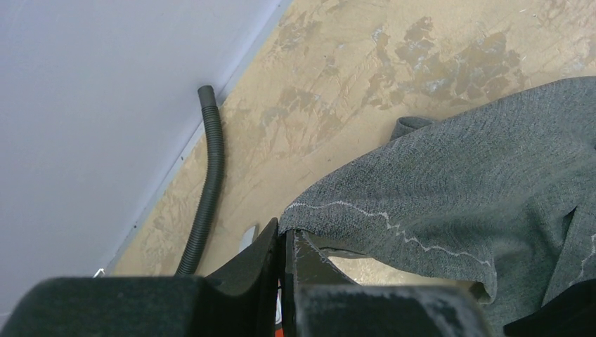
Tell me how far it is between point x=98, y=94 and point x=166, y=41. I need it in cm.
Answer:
Roughly 10.1 cm in a straight line.
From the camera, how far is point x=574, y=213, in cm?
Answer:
It's roughly 26.4 cm from the lens.
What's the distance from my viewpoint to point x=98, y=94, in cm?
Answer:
That's 34.4 cm.
